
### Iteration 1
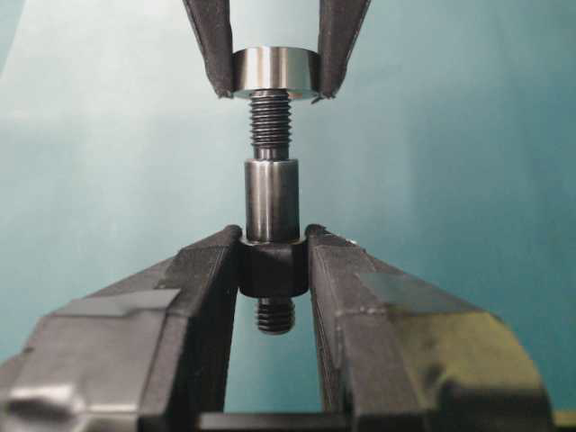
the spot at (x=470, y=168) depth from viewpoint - 27.0cm.
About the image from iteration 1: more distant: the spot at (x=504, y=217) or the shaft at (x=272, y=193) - The spot at (x=504, y=217).

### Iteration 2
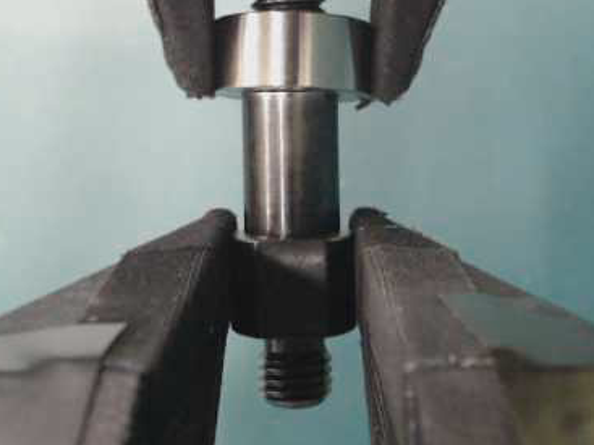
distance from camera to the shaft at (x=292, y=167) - 15.4cm.
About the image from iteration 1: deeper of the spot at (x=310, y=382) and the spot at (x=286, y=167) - The spot at (x=310, y=382).
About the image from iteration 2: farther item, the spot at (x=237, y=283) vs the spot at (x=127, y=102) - The spot at (x=127, y=102).
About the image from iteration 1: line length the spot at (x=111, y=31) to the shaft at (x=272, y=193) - 23.2cm.
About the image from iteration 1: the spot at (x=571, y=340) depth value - 22.6cm.
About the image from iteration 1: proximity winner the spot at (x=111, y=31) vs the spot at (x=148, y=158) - The spot at (x=148, y=158).
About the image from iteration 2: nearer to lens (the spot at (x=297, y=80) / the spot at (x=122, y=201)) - The spot at (x=297, y=80).
